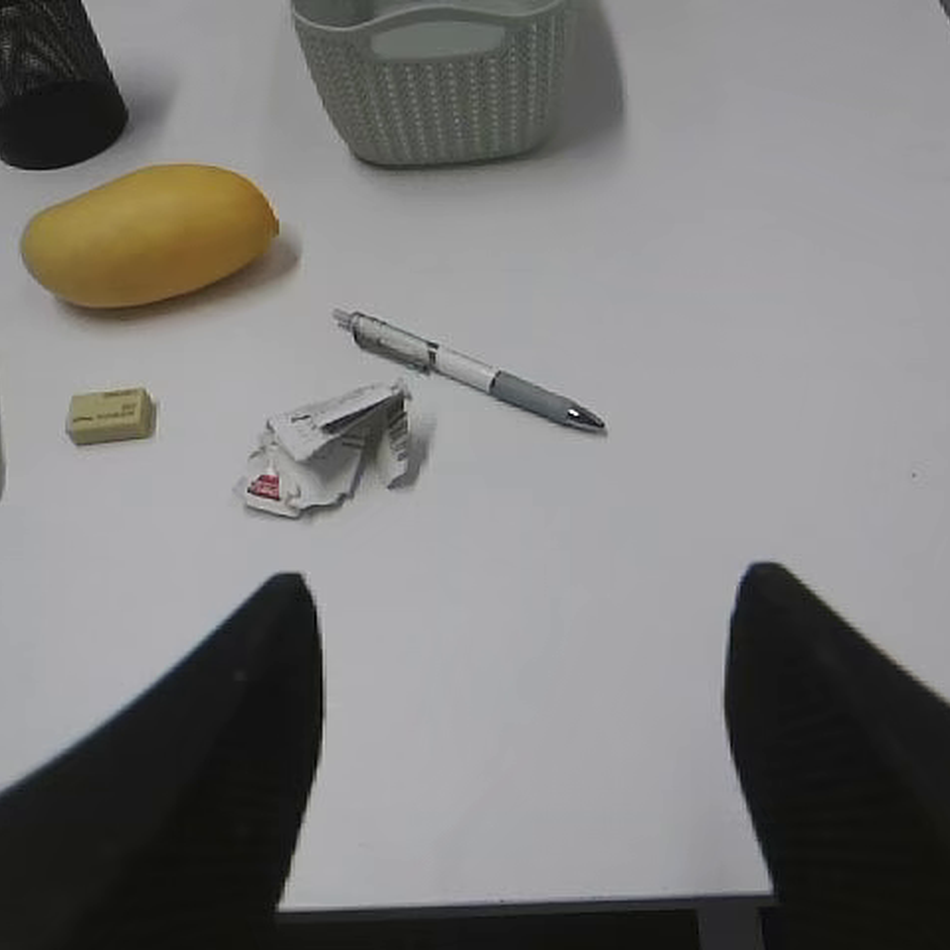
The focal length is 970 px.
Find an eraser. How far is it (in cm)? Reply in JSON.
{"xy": [121, 414], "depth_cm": 42.7}
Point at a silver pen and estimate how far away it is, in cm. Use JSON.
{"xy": [380, 337], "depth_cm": 45.4}
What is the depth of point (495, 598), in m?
0.38
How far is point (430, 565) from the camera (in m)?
0.39
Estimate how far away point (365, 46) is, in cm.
47.1
